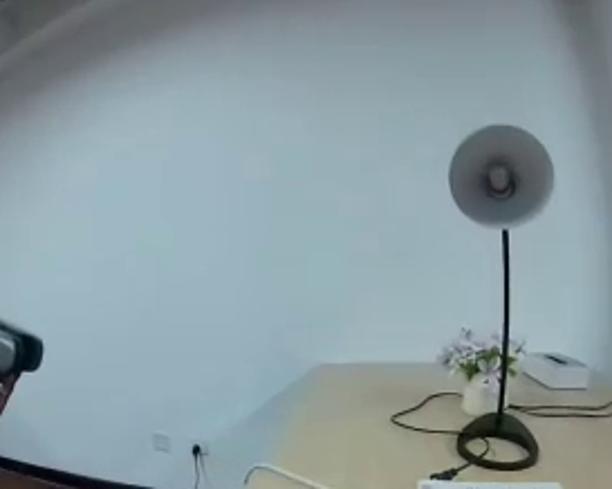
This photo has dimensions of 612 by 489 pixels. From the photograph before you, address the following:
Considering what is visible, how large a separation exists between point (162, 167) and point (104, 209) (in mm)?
344

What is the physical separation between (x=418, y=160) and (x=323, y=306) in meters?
0.62

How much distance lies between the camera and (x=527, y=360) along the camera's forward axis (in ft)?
3.03

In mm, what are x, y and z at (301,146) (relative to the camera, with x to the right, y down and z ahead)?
(-14, -364, 1305)

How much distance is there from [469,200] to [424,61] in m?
1.01

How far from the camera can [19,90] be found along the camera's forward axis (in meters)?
1.62

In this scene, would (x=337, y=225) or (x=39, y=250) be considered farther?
(x=39, y=250)

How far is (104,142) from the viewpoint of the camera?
4.794 feet

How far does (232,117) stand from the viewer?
53.75 inches

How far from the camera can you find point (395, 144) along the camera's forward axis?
1.25 metres

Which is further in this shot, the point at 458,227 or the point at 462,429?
the point at 458,227

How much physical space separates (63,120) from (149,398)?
1.46 metres

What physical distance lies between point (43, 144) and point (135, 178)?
0.68 m

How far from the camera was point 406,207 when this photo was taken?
122.1 centimetres

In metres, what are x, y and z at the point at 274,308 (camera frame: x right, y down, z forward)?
(-0.117, 0.236, 1.256)

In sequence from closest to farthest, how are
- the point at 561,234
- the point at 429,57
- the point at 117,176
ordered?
the point at 561,234 < the point at 429,57 < the point at 117,176

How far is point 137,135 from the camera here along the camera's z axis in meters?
1.43

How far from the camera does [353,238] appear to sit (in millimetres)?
1238

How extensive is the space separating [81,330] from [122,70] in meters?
1.26

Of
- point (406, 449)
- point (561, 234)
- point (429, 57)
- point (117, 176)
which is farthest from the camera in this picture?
point (117, 176)

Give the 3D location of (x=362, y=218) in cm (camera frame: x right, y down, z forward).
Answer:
(19.8, -9.4, 124.1)

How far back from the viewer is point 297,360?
122.1 cm

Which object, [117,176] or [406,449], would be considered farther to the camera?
[117,176]
